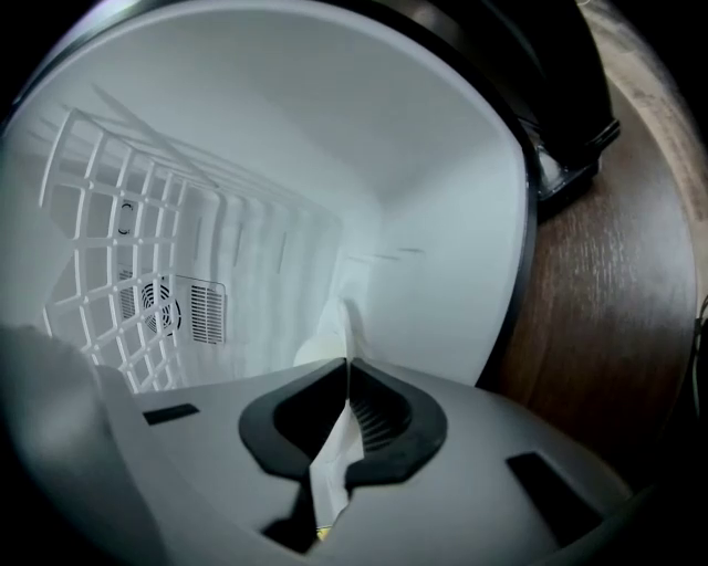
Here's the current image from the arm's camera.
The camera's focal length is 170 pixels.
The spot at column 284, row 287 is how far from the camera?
The depth is 222 millimetres.
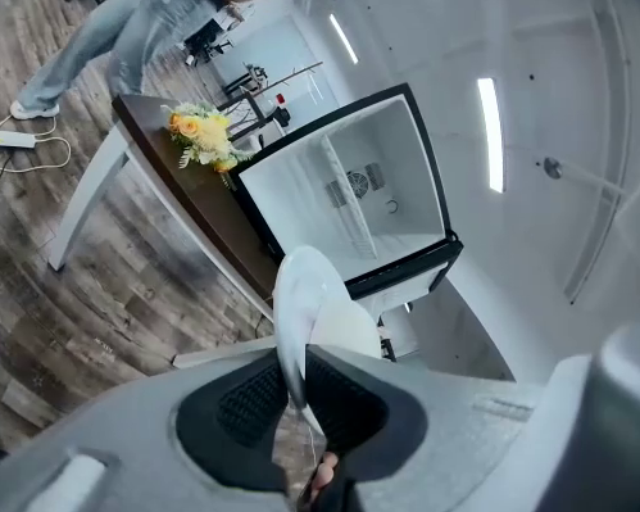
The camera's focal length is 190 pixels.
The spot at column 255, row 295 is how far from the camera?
The depth is 434 millimetres.
